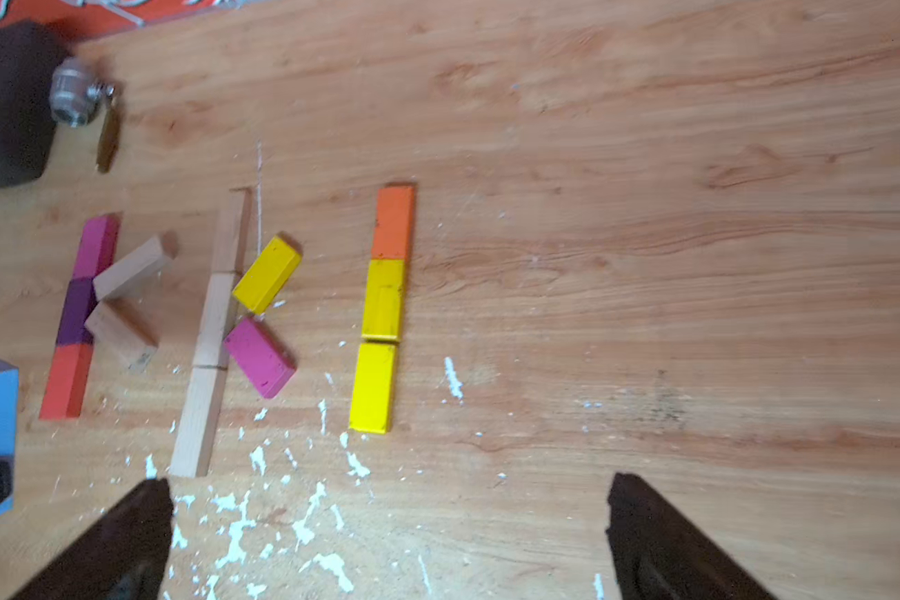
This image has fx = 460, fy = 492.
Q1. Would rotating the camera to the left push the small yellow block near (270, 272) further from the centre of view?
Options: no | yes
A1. no

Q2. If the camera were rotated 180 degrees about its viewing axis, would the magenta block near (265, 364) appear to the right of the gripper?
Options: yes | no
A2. yes

